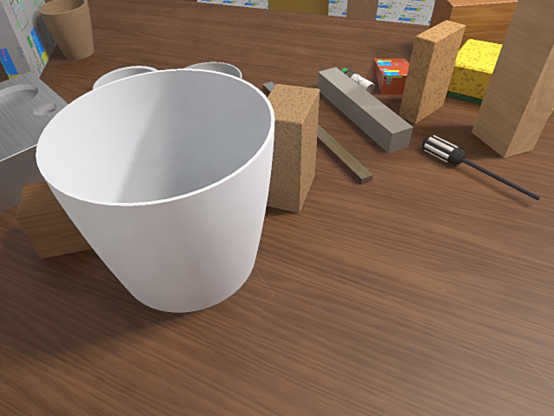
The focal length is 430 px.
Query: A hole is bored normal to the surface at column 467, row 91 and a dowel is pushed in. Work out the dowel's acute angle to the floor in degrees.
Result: 3°
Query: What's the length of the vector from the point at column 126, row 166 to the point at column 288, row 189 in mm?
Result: 138 mm
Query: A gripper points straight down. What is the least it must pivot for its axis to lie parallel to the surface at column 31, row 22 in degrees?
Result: 0°
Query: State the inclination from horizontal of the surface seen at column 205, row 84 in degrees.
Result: 87°
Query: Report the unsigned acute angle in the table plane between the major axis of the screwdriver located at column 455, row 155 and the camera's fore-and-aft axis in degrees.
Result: 39°
